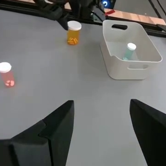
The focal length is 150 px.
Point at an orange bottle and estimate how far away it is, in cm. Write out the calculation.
Position in the image: (74, 33)
Opposite edges: (73, 45), (74, 21)
Apparent size = √((74 - 73)² + (45 - 21)²) = 24 px
Physical size ≈ 7.5 cm
Depth = focal length × physical size / apparent size = 150 × 7.5 / 24 = 46.9 cm
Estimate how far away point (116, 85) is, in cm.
42.4
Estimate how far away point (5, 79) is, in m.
0.337
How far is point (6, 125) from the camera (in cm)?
30.5
